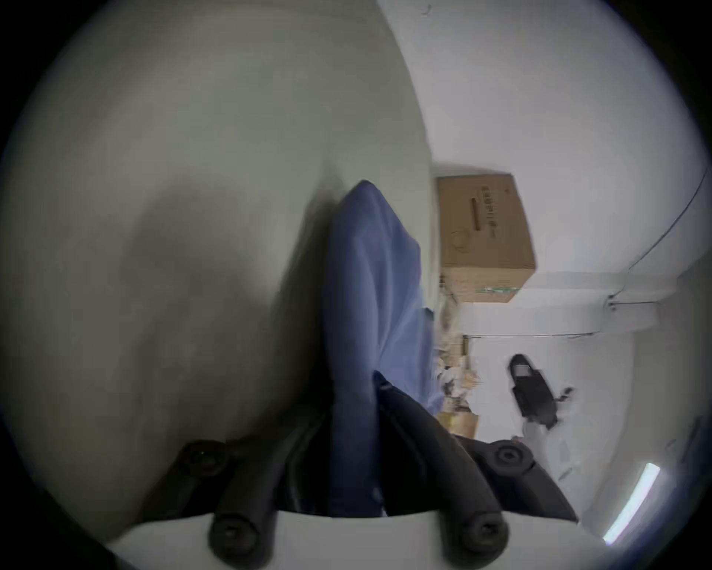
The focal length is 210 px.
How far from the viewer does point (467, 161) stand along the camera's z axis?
36.50 inches

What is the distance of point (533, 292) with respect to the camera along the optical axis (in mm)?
2014

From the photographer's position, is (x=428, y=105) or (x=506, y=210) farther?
(x=506, y=210)

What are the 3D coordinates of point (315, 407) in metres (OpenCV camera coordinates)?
(-0.016, 0.048, 0.074)

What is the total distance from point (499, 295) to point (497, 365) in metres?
2.09

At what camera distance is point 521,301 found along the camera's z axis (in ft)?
7.56

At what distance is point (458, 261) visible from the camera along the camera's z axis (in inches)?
35.03

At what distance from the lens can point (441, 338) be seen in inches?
31.65

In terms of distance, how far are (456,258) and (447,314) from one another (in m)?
0.26

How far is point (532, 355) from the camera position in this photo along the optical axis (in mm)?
2274

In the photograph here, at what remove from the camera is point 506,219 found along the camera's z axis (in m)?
0.85

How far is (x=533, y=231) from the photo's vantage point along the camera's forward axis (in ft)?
4.02

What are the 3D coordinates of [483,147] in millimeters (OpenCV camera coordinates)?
(657, -715, 808)

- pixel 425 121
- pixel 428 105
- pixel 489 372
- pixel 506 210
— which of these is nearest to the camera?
pixel 428 105

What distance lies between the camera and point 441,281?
93.7cm

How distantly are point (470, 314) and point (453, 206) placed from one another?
2.32 meters

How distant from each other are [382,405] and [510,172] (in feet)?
4.55

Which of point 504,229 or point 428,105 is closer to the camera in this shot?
point 428,105

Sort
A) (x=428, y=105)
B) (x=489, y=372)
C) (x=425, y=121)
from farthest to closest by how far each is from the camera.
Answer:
(x=489, y=372) → (x=425, y=121) → (x=428, y=105)

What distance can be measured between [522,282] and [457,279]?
0.37 metres

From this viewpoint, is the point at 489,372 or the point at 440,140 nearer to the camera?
the point at 440,140

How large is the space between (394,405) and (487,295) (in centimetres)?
129.6

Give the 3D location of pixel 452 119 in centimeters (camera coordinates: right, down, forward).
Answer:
(44.5, -77.1, 70.9)
